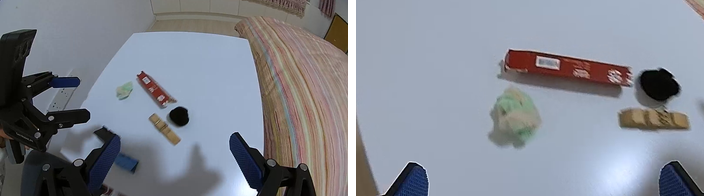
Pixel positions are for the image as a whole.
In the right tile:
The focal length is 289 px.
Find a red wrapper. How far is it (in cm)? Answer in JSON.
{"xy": [566, 67], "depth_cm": 20.4}
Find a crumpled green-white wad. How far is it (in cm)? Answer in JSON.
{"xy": [516, 117], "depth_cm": 17.6}
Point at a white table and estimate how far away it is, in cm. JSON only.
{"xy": [456, 15], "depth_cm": 23.5}
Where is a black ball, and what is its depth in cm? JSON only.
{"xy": [657, 83], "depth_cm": 20.9}
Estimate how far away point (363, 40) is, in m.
0.21
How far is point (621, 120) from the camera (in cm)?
20.2
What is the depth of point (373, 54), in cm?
20.5
